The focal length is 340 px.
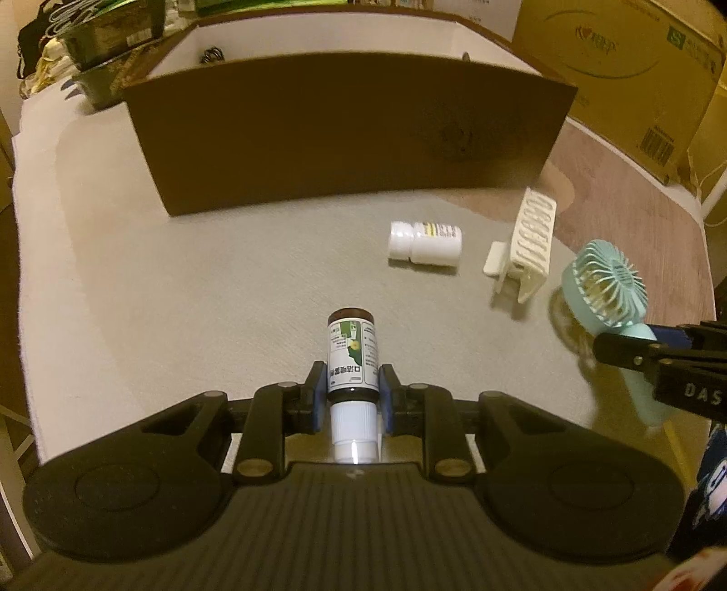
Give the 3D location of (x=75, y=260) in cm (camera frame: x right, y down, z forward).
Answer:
(-24.1, -2.4, 21.9)

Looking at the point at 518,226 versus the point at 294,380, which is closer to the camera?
the point at 294,380

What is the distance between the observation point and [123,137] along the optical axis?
325mm

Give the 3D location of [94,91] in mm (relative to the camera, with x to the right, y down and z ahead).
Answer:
(-423, -321, 356)

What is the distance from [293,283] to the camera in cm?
21.8

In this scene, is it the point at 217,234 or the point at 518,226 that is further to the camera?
the point at 217,234

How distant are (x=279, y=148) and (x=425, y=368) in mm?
174

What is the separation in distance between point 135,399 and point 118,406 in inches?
0.54

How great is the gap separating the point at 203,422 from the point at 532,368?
0.193 m

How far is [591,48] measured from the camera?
0.326 metres

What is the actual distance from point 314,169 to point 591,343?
24.4 cm

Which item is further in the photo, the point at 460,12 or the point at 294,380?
the point at 460,12

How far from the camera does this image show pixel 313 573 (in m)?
0.036

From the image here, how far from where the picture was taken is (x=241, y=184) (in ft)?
0.777

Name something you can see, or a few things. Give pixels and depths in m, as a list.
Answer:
- small brown spray bottle [352, 359]: 0.143 m
- grey mat [182, 296]: 0.207 m
- fan [607, 284]: 0.161 m
- open brown cardboard box [341, 137]: 0.220 m
- cream slotted plastic rack [530, 252]: 0.188 m
- white pill bottle [425, 243]: 0.214 m

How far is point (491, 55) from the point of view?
0.300 metres

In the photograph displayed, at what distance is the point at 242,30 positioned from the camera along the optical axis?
1.013 ft

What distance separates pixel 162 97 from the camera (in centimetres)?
16.2
